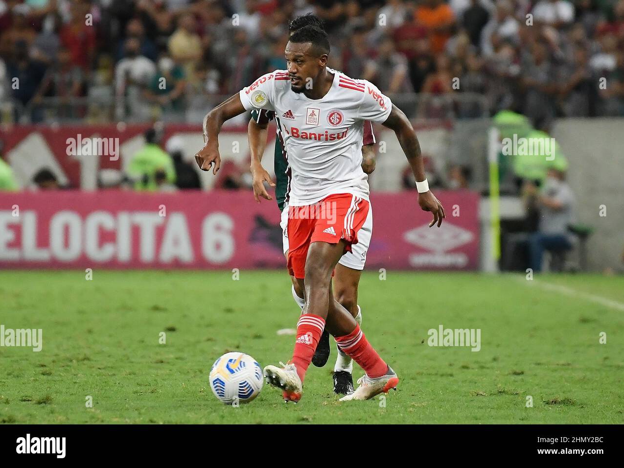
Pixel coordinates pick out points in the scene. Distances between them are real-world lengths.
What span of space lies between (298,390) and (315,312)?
569mm

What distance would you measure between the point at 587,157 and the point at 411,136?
42.8 feet

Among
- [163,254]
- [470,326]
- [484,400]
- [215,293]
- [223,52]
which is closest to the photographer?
[484,400]

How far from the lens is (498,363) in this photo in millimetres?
8621

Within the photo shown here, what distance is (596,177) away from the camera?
1914cm

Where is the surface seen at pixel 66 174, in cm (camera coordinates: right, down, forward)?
(-454, -111, 1868)

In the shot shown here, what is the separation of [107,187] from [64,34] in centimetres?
386

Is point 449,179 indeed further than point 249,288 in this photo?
Yes

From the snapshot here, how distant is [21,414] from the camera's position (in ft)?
20.0

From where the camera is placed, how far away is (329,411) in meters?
6.32

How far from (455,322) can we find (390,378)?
14.0 feet

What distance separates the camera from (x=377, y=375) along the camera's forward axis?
22.5 ft

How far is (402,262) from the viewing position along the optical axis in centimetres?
1746

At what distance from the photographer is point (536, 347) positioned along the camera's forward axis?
9638 mm

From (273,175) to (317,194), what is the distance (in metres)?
11.4

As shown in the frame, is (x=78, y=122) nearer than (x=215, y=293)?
No

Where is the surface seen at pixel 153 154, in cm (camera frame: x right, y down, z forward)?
(-284, -142, 1813)

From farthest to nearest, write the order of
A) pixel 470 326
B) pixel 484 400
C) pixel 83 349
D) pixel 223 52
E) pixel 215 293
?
pixel 223 52, pixel 215 293, pixel 470 326, pixel 83 349, pixel 484 400

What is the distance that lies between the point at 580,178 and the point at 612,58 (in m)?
2.72

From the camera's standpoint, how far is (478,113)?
729 inches

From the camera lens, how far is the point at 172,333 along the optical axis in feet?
33.1

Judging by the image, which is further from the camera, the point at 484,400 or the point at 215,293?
the point at 215,293

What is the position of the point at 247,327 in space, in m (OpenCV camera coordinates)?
(-0.67, 0.97, 10.55)
